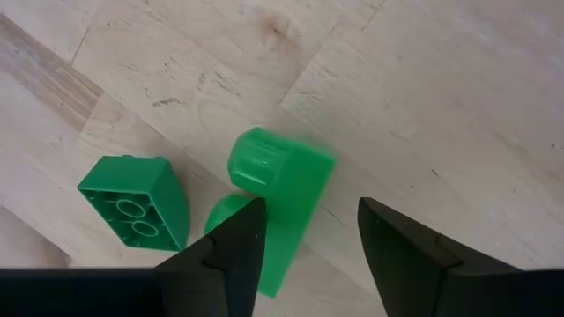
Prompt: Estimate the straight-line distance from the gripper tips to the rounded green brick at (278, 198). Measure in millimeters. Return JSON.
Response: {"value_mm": 14}

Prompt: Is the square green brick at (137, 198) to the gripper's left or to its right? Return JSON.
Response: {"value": "left"}

